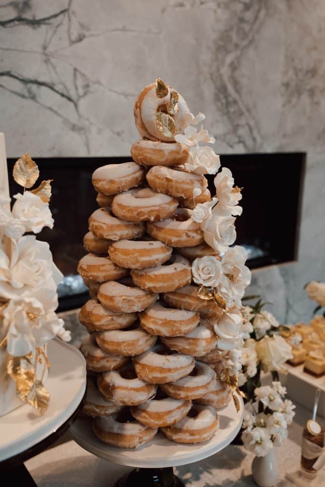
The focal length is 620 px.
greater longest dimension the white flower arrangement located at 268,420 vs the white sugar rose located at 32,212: white flower arrangement
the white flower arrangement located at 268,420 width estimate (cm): 7.2
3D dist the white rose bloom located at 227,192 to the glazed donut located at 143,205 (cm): 11.7
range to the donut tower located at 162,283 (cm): 84.7
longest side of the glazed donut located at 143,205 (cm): 8.9
